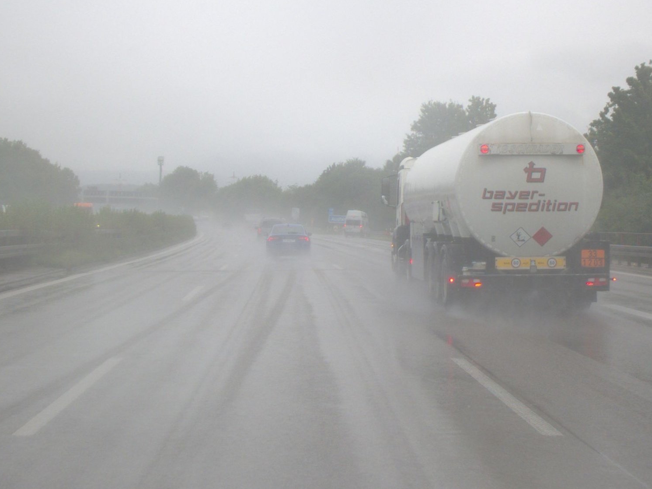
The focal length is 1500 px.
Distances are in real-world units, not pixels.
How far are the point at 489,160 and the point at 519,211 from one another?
91 centimetres

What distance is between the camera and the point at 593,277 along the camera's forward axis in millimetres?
23215

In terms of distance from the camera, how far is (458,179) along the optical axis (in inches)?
918

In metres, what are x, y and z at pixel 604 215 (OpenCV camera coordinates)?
(4.29, -0.44, 23.14)

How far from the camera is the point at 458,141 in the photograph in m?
23.3

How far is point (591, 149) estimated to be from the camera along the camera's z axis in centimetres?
2305

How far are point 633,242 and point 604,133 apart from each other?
1725mm

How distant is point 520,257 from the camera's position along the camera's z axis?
76.4 feet

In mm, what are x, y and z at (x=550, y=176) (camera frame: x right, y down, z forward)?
(3461, -1042, 23108)

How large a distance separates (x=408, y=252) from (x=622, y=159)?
3.60m

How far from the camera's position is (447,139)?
23275mm

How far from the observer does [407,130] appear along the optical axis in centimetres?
2330

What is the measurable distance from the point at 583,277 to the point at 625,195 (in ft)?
4.65

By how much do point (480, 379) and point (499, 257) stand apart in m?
1.90

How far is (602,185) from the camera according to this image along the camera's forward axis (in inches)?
909

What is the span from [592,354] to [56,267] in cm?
2428

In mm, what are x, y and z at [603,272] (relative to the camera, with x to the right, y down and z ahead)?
(4262, 424, 23082)

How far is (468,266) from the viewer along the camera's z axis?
23249 mm
